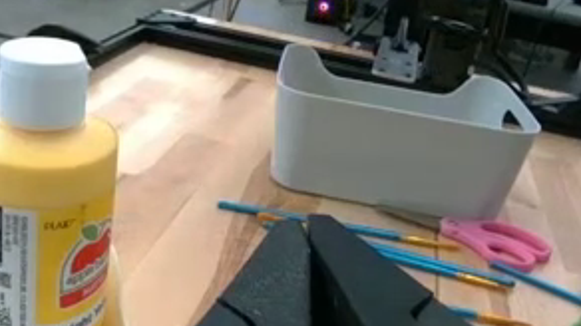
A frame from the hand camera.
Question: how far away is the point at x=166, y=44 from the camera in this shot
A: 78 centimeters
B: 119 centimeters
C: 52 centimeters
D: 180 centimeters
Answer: A

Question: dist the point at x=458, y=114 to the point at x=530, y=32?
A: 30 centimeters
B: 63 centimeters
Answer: B

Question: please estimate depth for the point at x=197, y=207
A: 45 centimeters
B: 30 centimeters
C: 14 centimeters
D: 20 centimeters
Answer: A

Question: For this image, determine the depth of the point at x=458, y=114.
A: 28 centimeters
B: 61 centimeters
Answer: B

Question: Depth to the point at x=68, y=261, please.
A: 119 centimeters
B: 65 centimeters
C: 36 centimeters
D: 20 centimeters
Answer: D

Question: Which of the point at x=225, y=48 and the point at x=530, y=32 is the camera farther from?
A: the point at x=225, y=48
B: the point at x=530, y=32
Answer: B

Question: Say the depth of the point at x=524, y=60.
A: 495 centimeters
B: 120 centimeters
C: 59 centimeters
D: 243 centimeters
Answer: B

